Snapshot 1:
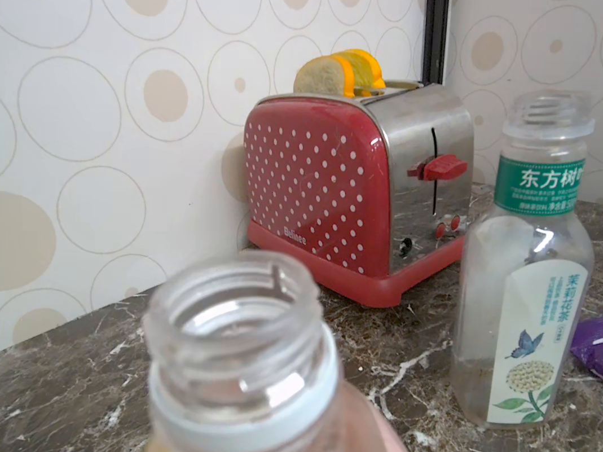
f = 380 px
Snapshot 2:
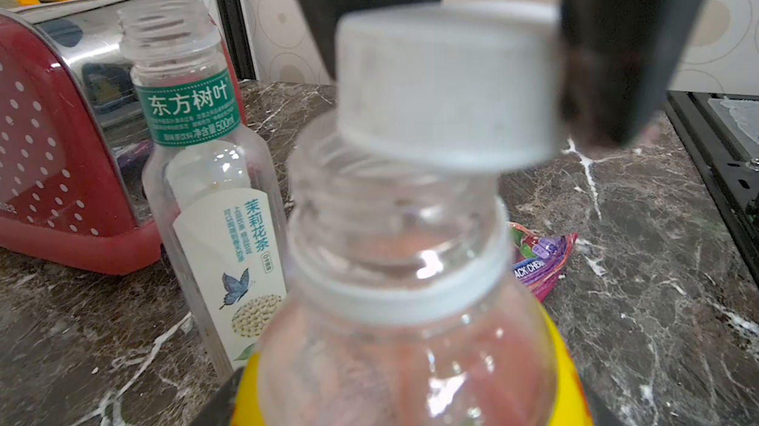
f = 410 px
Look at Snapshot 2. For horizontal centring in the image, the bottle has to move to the right.
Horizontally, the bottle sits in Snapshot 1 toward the right.
